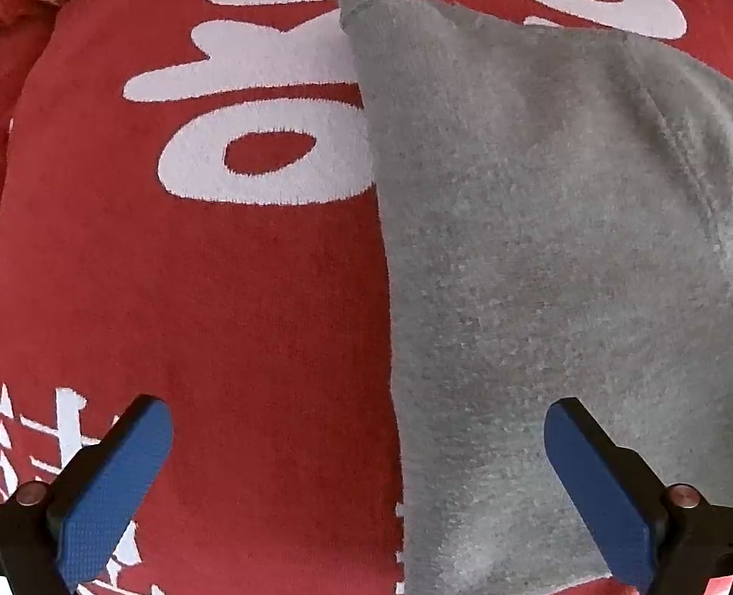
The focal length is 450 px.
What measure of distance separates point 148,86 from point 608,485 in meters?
0.269

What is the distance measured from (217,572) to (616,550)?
0.187 m

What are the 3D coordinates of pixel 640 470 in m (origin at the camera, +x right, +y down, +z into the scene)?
(0.060, 0.039, 0.080)

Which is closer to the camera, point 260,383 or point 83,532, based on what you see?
point 83,532

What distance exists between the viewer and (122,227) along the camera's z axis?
209 millimetres

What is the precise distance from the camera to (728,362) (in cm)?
14.7

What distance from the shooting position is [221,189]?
19.4cm

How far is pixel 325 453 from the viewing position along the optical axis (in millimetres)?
180

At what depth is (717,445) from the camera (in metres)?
0.147

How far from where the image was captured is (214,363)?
0.620 feet

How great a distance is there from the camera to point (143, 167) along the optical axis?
209 millimetres

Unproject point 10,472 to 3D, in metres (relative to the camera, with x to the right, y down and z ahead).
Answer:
(-0.233, 0.122, 0.210)

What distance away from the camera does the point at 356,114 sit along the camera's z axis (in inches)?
7.50

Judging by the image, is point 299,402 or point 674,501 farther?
point 299,402

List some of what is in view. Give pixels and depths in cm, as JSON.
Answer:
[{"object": "red seat cushion", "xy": [208, 296], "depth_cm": 19.2}, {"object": "folded grey fleece garment", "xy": [562, 268], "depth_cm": 15.3}]

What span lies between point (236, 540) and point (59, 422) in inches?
4.87

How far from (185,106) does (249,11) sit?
0.225 feet

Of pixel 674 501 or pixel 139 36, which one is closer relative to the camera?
pixel 674 501
